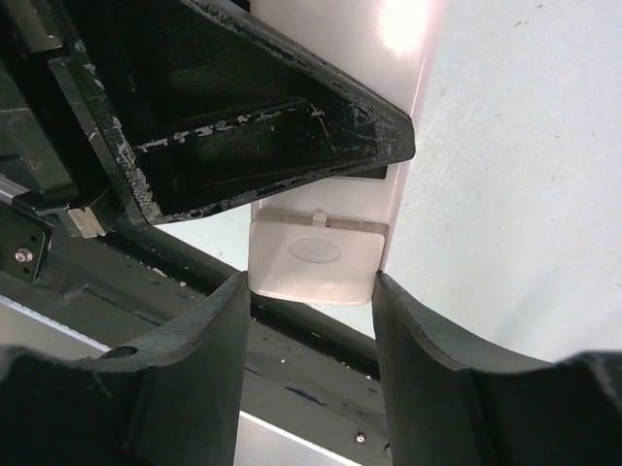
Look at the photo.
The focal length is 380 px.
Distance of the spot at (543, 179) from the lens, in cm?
30.2 centimeters
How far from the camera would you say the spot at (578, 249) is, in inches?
12.7 inches
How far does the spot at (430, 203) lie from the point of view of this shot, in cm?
31.9 centimeters
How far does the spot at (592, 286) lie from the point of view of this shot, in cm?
33.4 centimeters
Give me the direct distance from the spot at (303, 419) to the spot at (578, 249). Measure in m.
0.326 meters
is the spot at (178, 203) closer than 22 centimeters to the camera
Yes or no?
Yes
